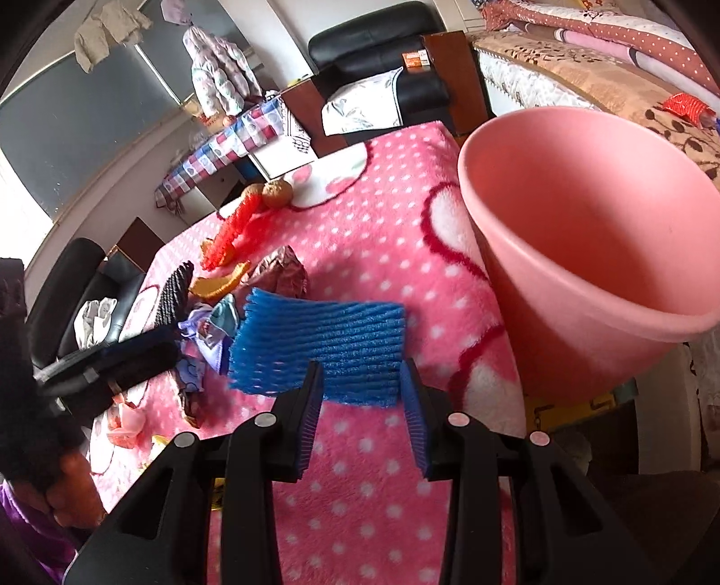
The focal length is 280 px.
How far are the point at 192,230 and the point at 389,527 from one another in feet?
1.516

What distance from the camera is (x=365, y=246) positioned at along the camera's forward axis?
0.649ft

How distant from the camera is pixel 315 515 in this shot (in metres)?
0.104

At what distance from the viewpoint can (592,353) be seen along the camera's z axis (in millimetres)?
107

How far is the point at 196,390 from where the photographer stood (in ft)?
0.575

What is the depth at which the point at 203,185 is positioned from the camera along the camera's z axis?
1.630 m

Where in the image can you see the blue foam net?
[320,351]

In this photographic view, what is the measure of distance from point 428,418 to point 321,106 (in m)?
1.406

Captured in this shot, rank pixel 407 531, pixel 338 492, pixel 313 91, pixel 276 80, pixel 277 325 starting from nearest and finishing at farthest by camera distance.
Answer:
pixel 407 531 → pixel 338 492 → pixel 277 325 → pixel 313 91 → pixel 276 80

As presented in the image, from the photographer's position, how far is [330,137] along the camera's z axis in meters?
1.237

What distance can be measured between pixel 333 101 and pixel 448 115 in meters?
0.546

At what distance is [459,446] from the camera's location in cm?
6.8

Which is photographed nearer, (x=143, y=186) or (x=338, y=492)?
(x=338, y=492)

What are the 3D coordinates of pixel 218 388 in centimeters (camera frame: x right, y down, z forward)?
(-10.8, 6.9, 18.2)

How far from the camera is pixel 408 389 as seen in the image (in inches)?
4.09

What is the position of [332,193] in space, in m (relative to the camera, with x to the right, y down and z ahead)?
(-0.029, -0.104, 0.265)

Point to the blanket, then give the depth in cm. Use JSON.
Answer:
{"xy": [383, 252], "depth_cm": 18.5}

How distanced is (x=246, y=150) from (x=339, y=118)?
597mm

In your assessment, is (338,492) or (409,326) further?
(409,326)
